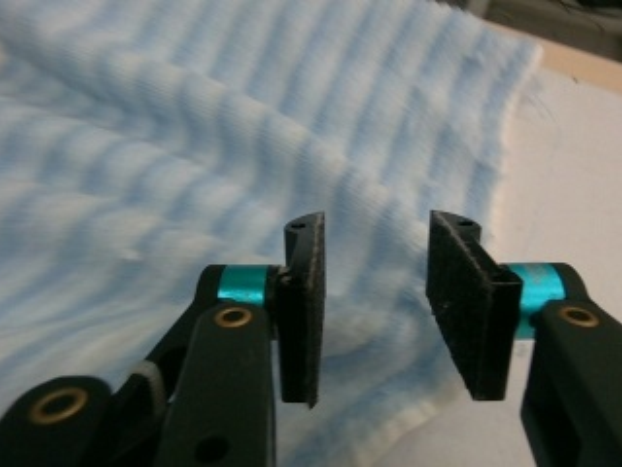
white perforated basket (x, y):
not in the image
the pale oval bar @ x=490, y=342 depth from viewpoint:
not found
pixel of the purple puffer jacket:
not in the image
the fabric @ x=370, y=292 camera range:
12.5 cm
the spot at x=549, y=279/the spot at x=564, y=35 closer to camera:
the spot at x=549, y=279
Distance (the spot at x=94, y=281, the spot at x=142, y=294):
1.7 cm
